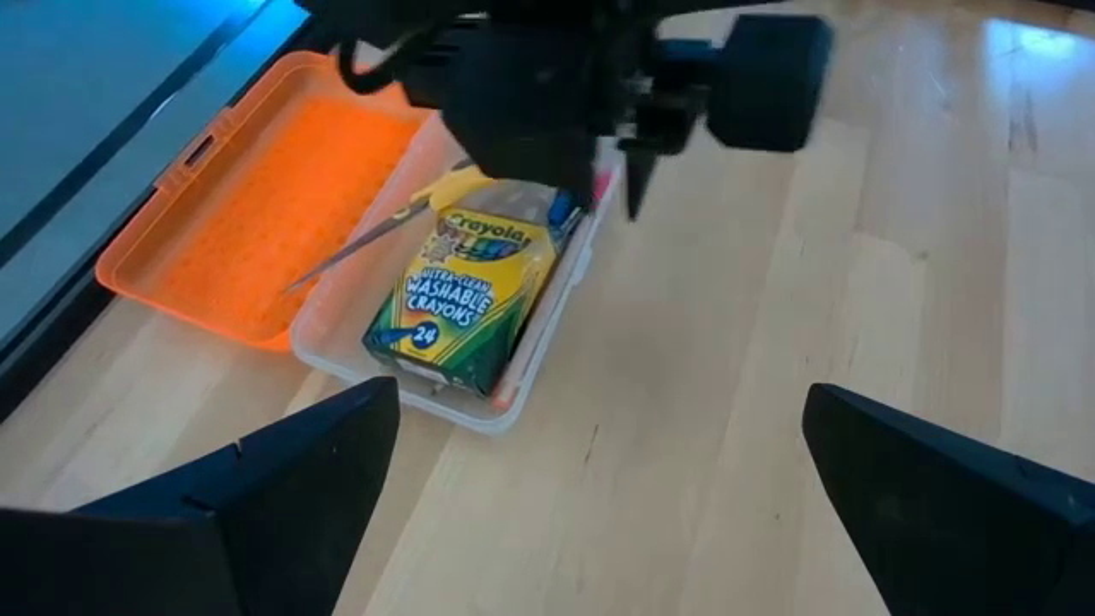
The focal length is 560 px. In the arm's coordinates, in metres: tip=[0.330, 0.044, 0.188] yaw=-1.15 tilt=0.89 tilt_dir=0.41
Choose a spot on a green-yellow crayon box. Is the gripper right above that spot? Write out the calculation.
Green-yellow crayon box: pixel (466, 293)
Going straight down, the gripper lands at: (570, 555)
Gap right in the picture ≈ -0.055 m
Gap up in the picture ≈ 0.127 m
Picture right, in the arm's axes = (cos(yaw), sin(yaw)) = (cos(-1.15), sin(-1.15)) = (0.408, -0.913)
Picture up, in the arm's axes = (-sin(yaw), cos(yaw)) = (0.913, 0.408)
Move = gap right × picture right + gap up × picture up = -0.055 × (0.408, -0.913) + 0.127 × (0.913, 0.408) = (0.094, 0.102) m
New position = tip + move = (0.330, 0.044) + (0.094, 0.102) = (0.424, 0.146) m
Length of the move = √(0.094² + 0.102²) = 0.139 m
Lined up (within 0.02 m)? 0.139 ≥ 0.02, so no
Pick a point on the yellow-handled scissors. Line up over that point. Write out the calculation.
Yellow-handled scissors: pixel (452, 189)
Going straight down, the gripper lands at: (570, 555)
Gap right in the picture ≈ -0.069 m
Gap up in the picture ≈ 0.198 m
Picture right, in the arm's axes = (cos(yaw), sin(yaw)) = (cos(-1.15), sin(-1.15)) = (0.408, -0.913)
Picture up, in the arm's axes = (-sin(yaw), cos(yaw)) = (0.913, 0.408)
Move = gap right × picture right + gap up × picture up = -0.069 × (0.408, -0.913) + 0.198 × (0.913, 0.408) = (0.153, 0.144) m
New position = tip + move = (0.330, 0.044) + (0.153, 0.144) = (0.483, 0.188) m
Length of the move = √(0.153² + 0.144²) = 0.210 m
Lined up before the move (within 0.02 m)? 0.210 ≥ 0.02, so no
